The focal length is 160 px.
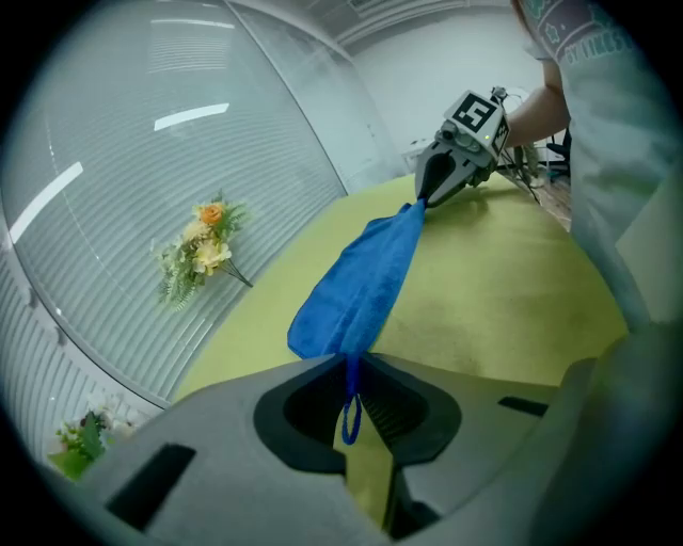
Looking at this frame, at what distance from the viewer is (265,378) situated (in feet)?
0.232

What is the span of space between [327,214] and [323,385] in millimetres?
575

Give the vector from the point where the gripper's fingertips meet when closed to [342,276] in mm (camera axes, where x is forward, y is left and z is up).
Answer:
(109, 13, 50)

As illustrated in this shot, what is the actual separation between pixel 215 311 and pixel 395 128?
2899 mm

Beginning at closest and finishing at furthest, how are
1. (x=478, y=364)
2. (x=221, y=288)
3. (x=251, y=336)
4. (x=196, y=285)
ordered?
(x=478, y=364)
(x=251, y=336)
(x=196, y=285)
(x=221, y=288)

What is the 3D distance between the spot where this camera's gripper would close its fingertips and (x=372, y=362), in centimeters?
1.9

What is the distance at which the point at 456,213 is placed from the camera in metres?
0.229

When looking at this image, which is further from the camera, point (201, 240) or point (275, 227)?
point (275, 227)

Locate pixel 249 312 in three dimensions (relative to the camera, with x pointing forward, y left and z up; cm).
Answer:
(28.9, 19.2, -7.8)

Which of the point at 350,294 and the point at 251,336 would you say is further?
the point at 251,336

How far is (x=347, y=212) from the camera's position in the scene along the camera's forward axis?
0.483 m

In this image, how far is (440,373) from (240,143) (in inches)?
26.39

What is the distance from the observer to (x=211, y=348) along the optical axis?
0.255 meters

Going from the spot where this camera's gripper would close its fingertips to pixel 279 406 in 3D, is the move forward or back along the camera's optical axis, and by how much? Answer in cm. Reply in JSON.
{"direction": "back", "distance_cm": 6.0}

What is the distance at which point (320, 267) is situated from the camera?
295 millimetres

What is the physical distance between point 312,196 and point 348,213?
0.261 meters

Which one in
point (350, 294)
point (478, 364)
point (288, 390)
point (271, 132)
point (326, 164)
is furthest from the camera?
point (326, 164)

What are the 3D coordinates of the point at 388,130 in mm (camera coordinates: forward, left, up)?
(1891, -649, 2145)

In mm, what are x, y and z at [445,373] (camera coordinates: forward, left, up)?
(67, -52, -52)

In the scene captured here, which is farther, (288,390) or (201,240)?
(201,240)

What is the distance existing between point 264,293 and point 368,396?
0.981 ft

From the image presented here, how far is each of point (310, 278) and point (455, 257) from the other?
22.4cm

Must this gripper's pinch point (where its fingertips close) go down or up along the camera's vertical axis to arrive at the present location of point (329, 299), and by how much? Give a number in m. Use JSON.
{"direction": "up", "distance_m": 0.022}

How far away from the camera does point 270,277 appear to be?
37.0 cm

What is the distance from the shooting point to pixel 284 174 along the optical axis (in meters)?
0.518

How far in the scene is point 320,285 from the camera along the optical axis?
233 mm

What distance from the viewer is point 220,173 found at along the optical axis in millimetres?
335
